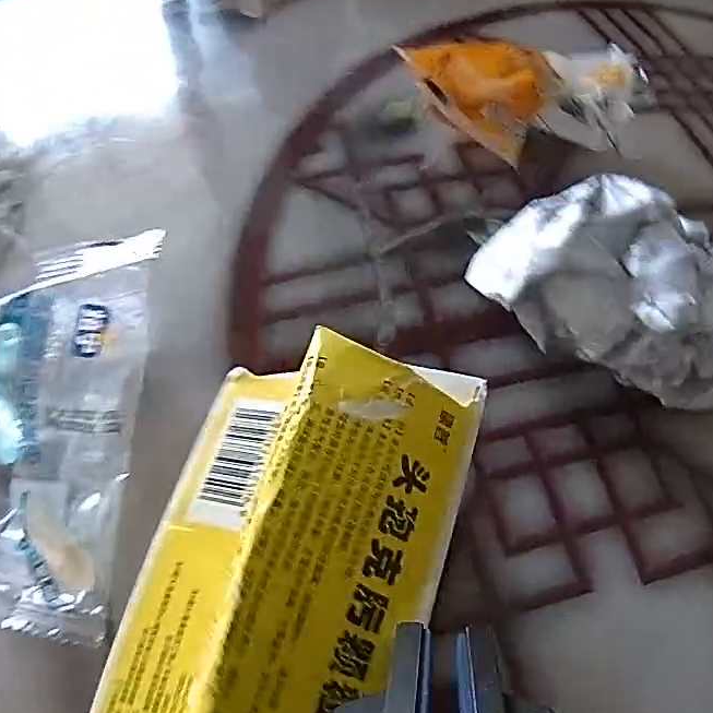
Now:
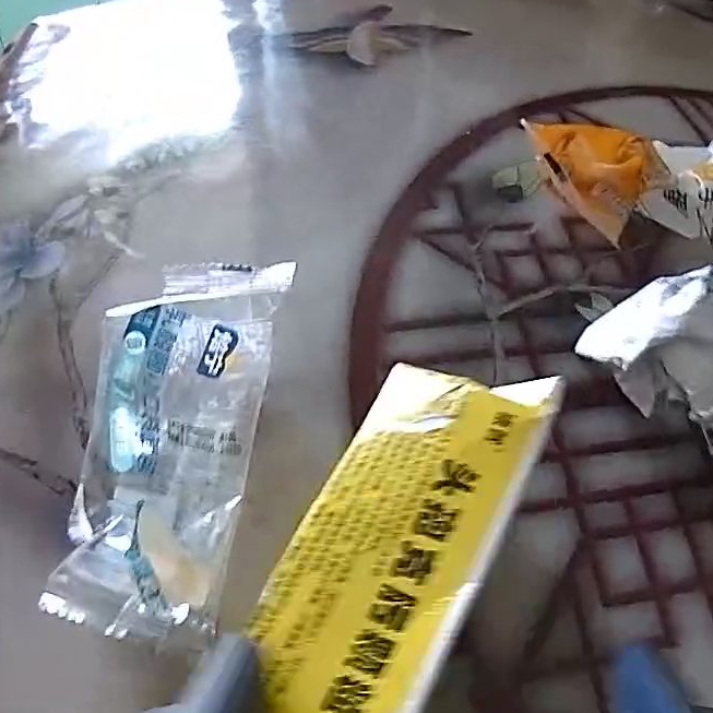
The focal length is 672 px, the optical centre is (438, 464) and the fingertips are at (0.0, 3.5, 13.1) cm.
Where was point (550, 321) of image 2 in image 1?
[440, 252]
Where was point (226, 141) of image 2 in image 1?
[116, 116]
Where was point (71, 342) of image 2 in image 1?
out of view
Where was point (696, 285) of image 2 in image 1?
[573, 209]
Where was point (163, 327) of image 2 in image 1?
[34, 313]
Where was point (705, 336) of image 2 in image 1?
[589, 266]
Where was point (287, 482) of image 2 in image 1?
[171, 453]
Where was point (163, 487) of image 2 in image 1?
[53, 474]
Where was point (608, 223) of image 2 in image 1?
[503, 144]
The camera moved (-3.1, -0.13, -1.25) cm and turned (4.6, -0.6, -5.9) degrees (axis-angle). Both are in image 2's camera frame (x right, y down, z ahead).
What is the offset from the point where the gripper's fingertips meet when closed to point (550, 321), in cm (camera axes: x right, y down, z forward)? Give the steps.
Same point in image 1: (440, 252)
Lens distortion: small
Without the rotation = (440, 252) rotated by (-4.6, 0.6, 5.9) degrees = (465, 311)
Disparity in x = 465 - 550 = -85 px
Pixels from centre = 465 - 438 = 27 px
Depth = (focal length · move right - pixels from centre · move ahead) / disparity = (672 · (-3.1) - 27 · (-1.25)) / (-85) = (-2083.2 - (-33.75)) / (-85) = -2049.45 / (-85) = 24.1 cm
Right of the camera ≈ 4.1 cm
Down from the camera ≈ -5.3 cm
Offset = (right, down, depth) - fingertips = (4.1, -5.3, 24.1) - (0.0, 3.5, 13.1) = (4.1, -8.8, 11.0) cm
Between the fingers? no
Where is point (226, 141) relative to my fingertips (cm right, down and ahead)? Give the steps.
Same point in image 1: (116, 116)
Lens distortion: too large to triangulate
Depth ≈ 28.8 cm
Right of the camera ≈ -10.3 cm
Down from the camera ≈ -15.7 cm
Offset = (right, down, depth) - fingertips = (-10.3, -15.7, 28.8) - (0.0, 3.5, 13.1) = (-10.3, -19.2, 15.7) cm
Between the fingers? no
